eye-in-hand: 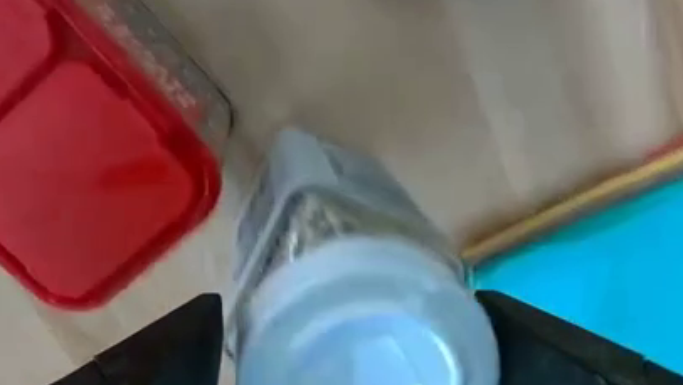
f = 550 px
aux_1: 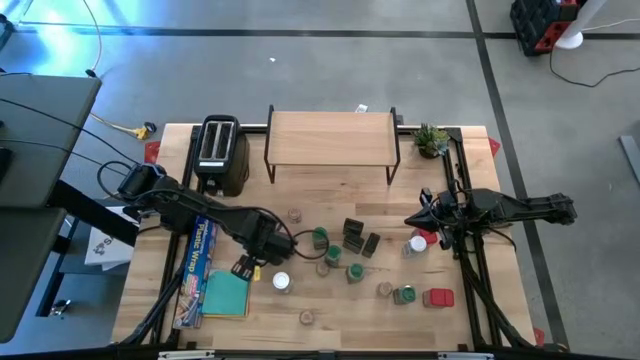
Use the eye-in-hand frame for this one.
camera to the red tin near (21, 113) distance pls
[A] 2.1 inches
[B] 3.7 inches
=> [B]
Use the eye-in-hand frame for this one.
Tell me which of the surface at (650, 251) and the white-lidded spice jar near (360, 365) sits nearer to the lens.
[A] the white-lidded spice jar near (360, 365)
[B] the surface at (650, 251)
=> [A]
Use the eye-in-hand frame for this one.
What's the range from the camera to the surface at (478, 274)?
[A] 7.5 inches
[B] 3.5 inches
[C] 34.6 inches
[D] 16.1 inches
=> [A]
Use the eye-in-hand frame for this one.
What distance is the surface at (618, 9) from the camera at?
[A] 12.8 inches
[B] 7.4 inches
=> [B]
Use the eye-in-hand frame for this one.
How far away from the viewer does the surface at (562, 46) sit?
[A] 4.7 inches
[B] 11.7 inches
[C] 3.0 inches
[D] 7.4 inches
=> [D]
